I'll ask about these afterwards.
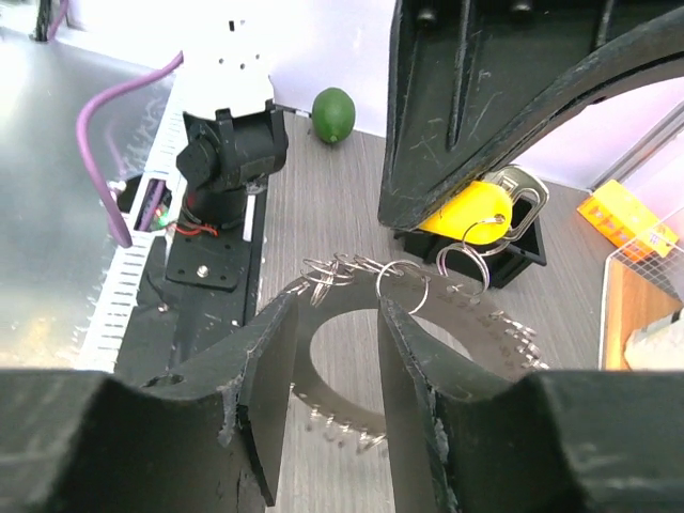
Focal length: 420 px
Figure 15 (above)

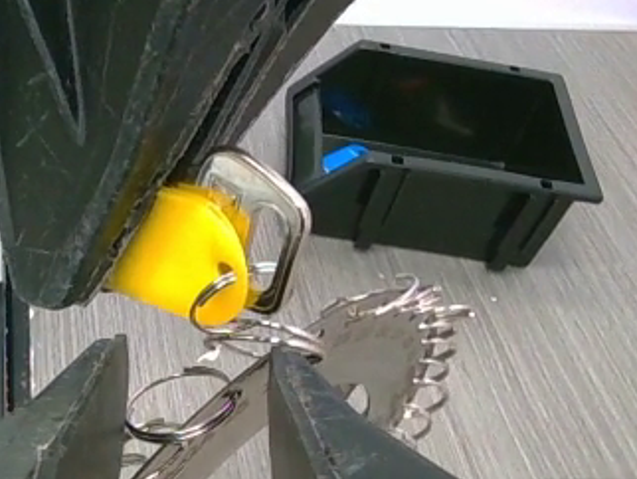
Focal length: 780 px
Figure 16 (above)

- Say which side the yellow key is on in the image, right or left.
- Left.
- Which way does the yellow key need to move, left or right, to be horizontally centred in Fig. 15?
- Left.
